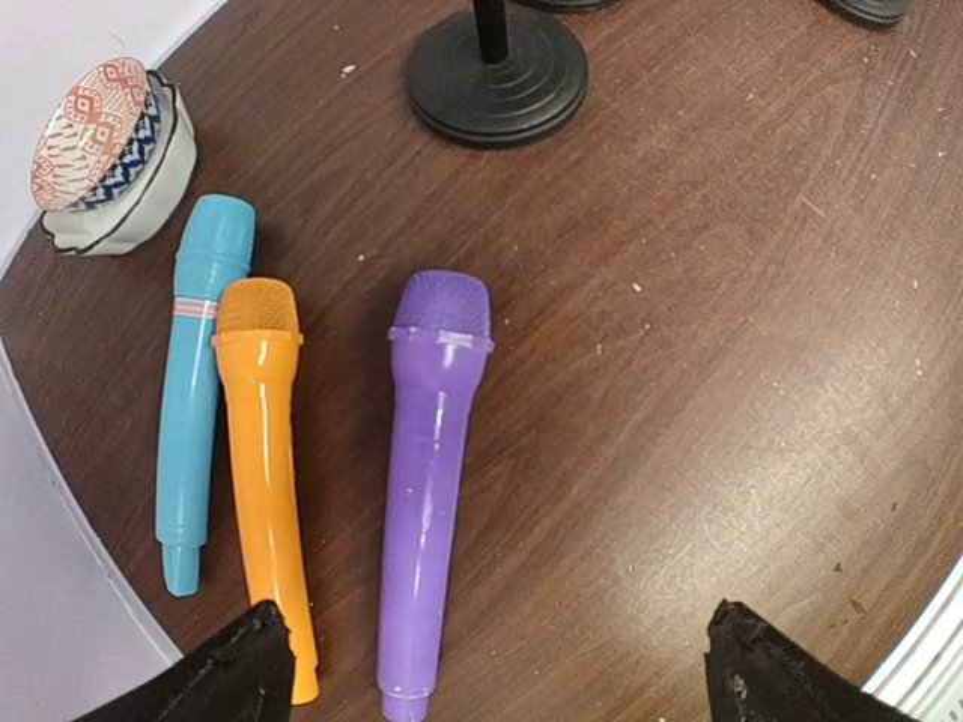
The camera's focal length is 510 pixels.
Is the blue toy microphone at (215, 251) inside 110 mm of the manipulator's finger tips? True or false?
false

How big is the gap between the gripper tips and the short black stand at (497, 75)?
281 mm

How far is the purple microphone at (440, 334) from the end of the gripper fingers?
145 mm

What's the planar correction from the current tool axis to the patterned bowl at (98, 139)?
left: 275 mm / up: 133 mm

how far is the patterned bowl in front of gripper along the direction its pointing
226 mm

